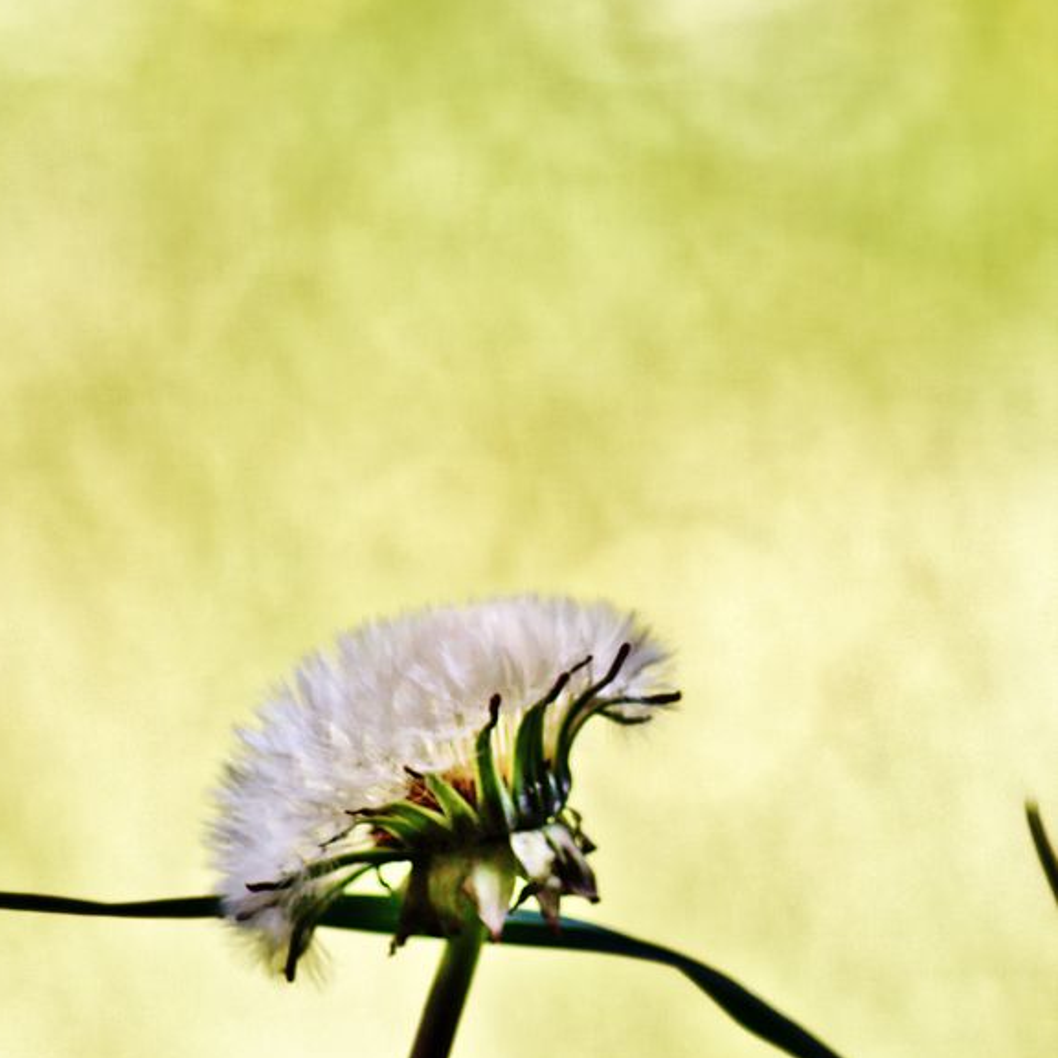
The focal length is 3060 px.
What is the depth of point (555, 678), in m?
0.216
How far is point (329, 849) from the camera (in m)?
0.215
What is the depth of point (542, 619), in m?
0.221
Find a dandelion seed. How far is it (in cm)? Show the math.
Location: (428, 768)
Edges: (223, 886), (652, 640)
Size in the image = √((652 - 223)² + (886 - 640)²) = 495 px
Real size ≈ 3.5 cm
Distance = focal length × real size / size in the image = 3060 × 3.5 / 495 = 21.6 cm
